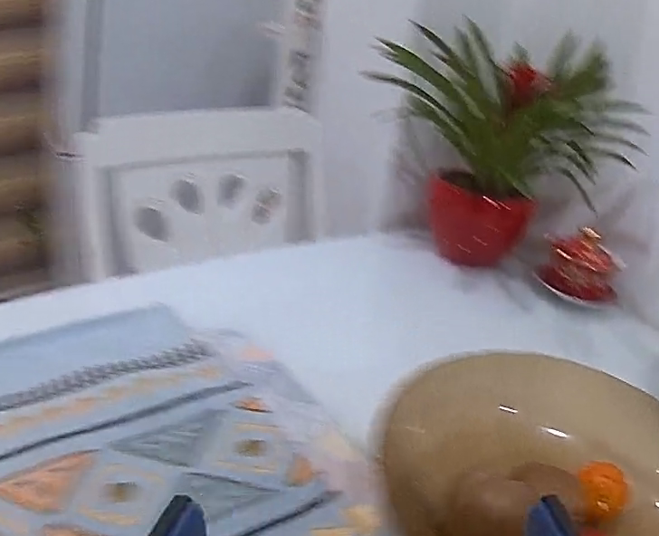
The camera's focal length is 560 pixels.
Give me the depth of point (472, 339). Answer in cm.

Approx. 59.7 centimeters.

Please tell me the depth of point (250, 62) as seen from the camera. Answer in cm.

Approx. 120.4 centimeters.

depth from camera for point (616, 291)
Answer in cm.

Approx. 74.6 centimeters.

